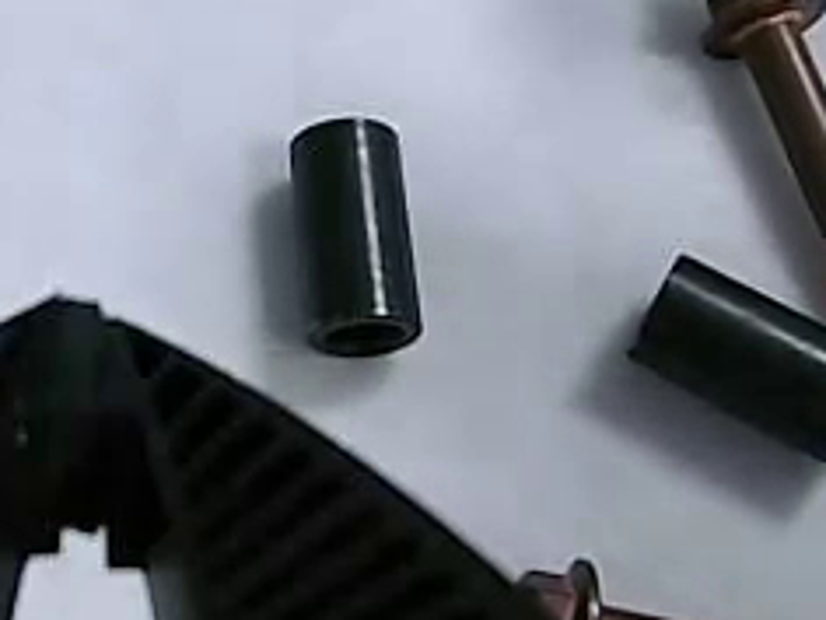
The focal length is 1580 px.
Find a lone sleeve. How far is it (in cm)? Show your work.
Pixel: (355, 236)
Edge pixels: (340, 116), (368, 356)
Size in pixels = √((368 - 340)² + (356 - 116)²) = 242 px
Physical size ≈ 3.9 cm
Distance = focal length · physical size / size in pixels = 1580 · 3.9 / 242 = 25.5 cm
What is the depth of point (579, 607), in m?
0.222
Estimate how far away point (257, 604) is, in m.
0.100
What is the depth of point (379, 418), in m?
0.246
